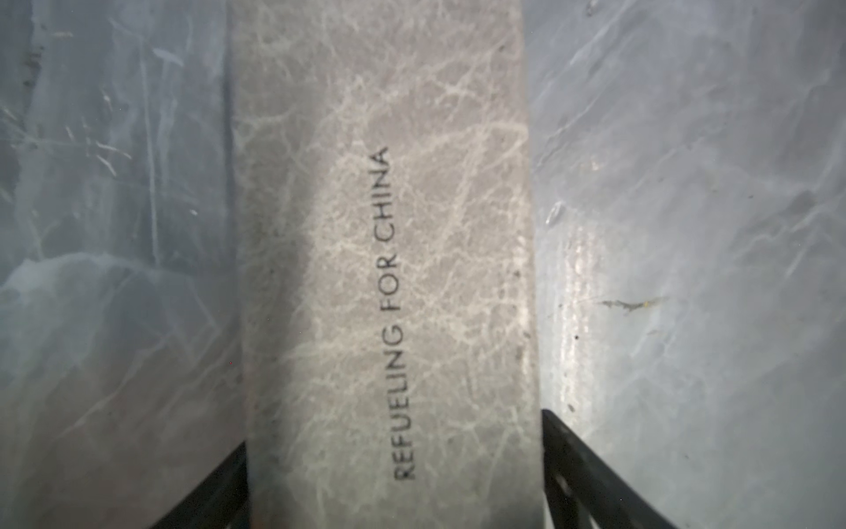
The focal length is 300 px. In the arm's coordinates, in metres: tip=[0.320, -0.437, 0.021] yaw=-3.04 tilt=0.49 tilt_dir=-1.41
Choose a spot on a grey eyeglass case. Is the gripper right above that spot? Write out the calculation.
Grey eyeglass case: at (388, 228)
Where the gripper would land: (415, 422)
Error right in the image ≈ -0.004 m
Error up in the image ≈ 0.056 m
Image right, in the arm's axes = (cos(yaw), sin(yaw)) = (cos(-3.04), sin(-3.04)) = (-0.995, -0.101)
Image up, in the arm's axes = (-sin(yaw), cos(yaw)) = (0.101, -0.995)
Move = error right × image right + error up × image up = -0.004 × (-0.995, -0.101) + 0.056 × (0.101, -0.995) = (0.010, -0.055) m
Target = tip + move = (0.320, -0.437) + (0.010, -0.055) = (0.330, -0.492) m
Distance to move = √(0.010² + (-0.055)²) = 0.056 m
Lined up (within 0.02 m)? 0.056 ≥ 0.02, so no
